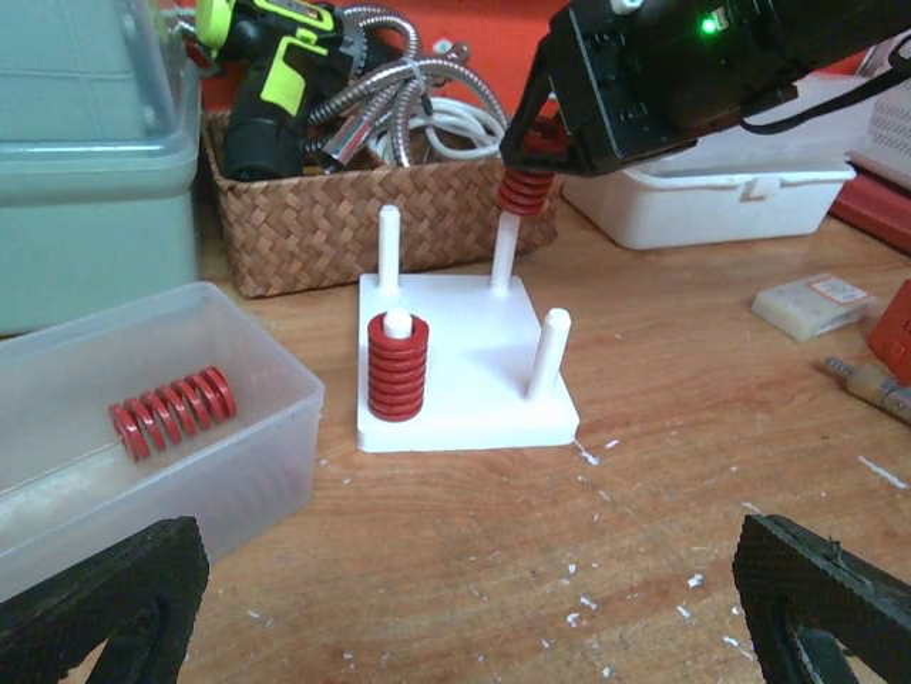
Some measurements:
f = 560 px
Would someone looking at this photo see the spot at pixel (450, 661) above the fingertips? No.
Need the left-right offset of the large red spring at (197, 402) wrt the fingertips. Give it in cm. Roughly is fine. 13 cm left.
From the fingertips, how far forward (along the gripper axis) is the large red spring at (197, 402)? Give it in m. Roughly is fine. 0.16 m.
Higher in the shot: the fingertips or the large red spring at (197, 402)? The large red spring at (197, 402).
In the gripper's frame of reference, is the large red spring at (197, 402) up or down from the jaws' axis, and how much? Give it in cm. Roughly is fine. 7 cm down.
